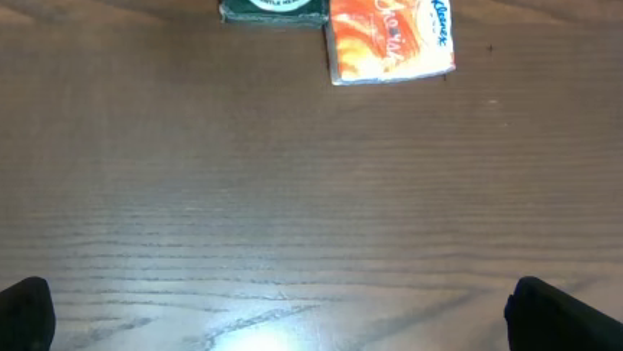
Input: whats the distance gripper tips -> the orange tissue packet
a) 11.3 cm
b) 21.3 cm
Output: b) 21.3 cm
